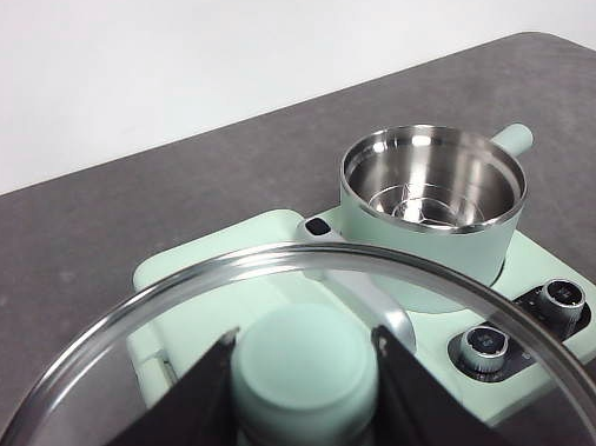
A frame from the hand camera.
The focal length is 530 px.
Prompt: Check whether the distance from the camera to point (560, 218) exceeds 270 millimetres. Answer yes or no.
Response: yes

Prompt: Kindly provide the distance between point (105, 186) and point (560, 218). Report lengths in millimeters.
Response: 567 millimetres

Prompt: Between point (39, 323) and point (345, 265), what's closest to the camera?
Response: point (345, 265)

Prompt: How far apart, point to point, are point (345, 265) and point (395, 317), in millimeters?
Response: 159 millimetres

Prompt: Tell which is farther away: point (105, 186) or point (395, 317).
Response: point (105, 186)

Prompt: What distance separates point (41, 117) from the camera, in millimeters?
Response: 671 millimetres

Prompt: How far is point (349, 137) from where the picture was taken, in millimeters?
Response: 783 millimetres

